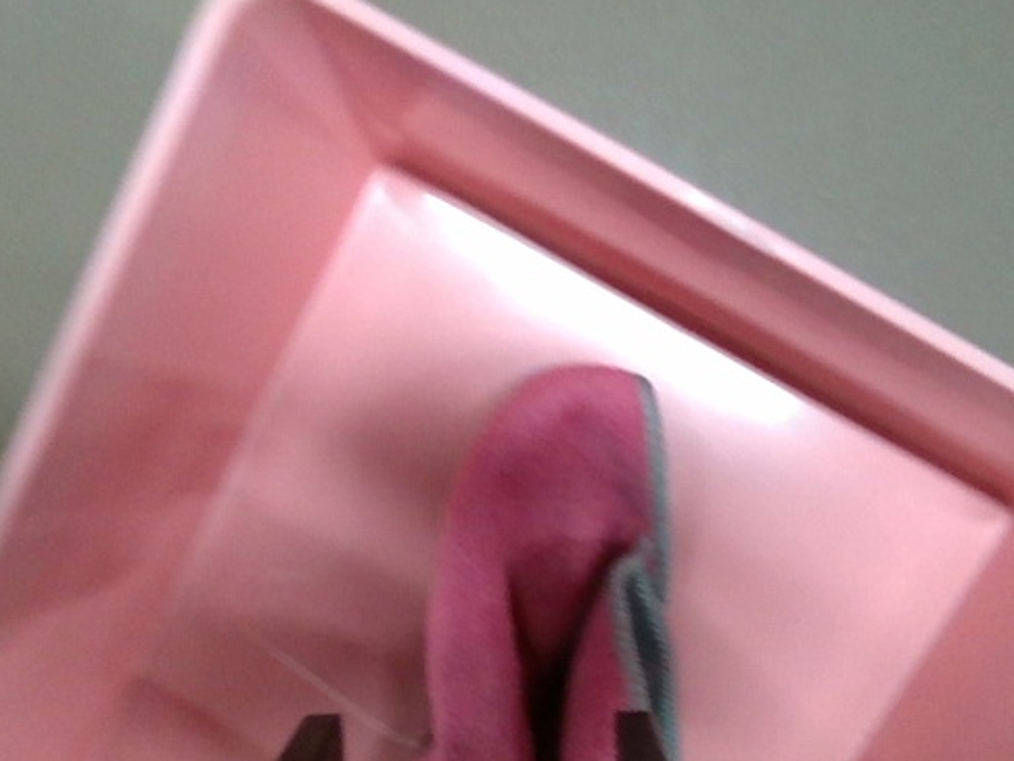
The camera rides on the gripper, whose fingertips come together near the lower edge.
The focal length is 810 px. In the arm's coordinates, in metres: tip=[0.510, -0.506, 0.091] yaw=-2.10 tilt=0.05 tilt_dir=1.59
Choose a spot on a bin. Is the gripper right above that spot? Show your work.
Bin: pixel (552, 262)
Spot straight below the gripper: (498, 661)
Offset right in the picture ≈ 0.014 m
Offset up in the picture ≈ 0.104 m
Picture right, in the arm's axes = (cos(yaw), sin(yaw)) = (cos(-2.10), sin(-2.10)) = (-0.505, -0.863)
Picture up, in the arm's axes = (-sin(yaw), cos(yaw)) = (0.863, -0.505)
Move = offset right · picture right + offset up · picture up = 0.014 · (-0.505, -0.863) + 0.104 · (0.863, -0.505) = (0.083, -0.065) m
Goal = tip + move = (0.510, -0.506) + (0.083, -0.065) = (0.593, -0.571) m
Length of the move = √(0.083² + (-0.065)²) = 0.105 m
Lined up (within 0.02 m)? 0.105 ≥ 0.02, so no
